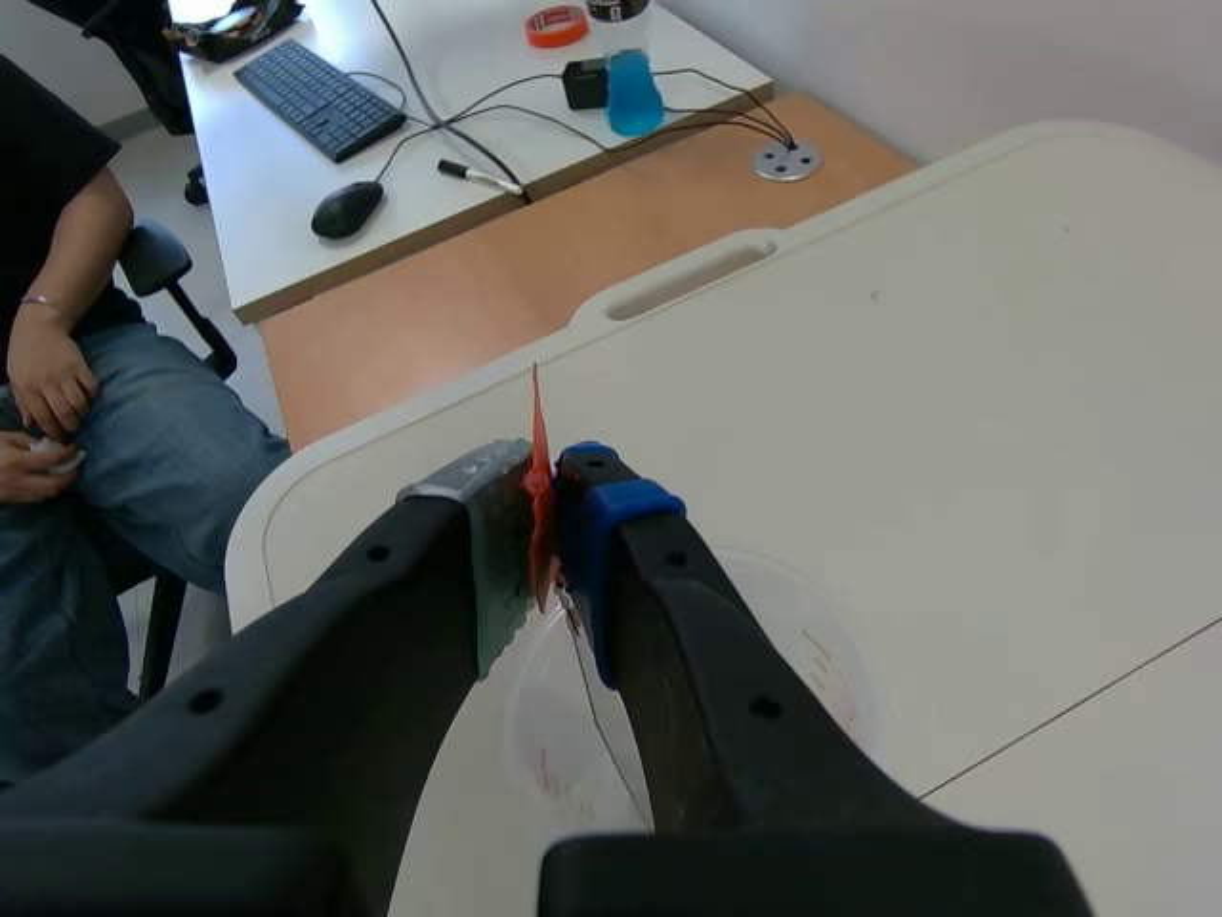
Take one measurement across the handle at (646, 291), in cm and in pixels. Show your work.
Physical span ≈ 13.2 cm
Endpoints: (571, 325), (776, 234)
Apparent span = sqrt((776 - 571)^2 + (325 - 234)^2) = 224 px
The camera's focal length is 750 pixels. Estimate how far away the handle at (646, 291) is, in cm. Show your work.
Distance from the camera = focal length * physical span / apparent span = 750 * 13.2 / 224 = 44.2 cm
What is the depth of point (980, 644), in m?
0.270
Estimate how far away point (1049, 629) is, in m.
0.270
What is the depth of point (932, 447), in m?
0.324
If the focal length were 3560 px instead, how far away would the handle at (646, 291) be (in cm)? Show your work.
Distance from the camera = focal length * physical span / apparent span = 3560 * 13.2 / 224 = 209.8 cm
